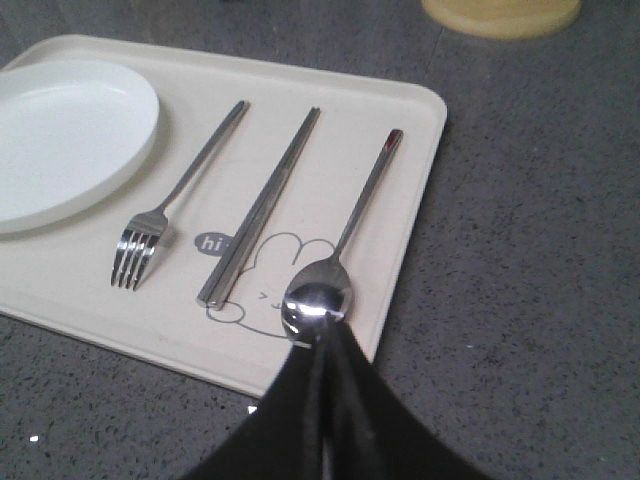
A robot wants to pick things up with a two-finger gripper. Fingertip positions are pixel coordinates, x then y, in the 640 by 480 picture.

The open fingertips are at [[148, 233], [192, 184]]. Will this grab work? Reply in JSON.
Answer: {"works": false, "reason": "too_narrow"}

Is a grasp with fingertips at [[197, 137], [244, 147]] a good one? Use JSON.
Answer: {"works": false, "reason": "slips"}

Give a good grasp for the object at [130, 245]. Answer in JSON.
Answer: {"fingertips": [[156, 197], [193, 205]]}

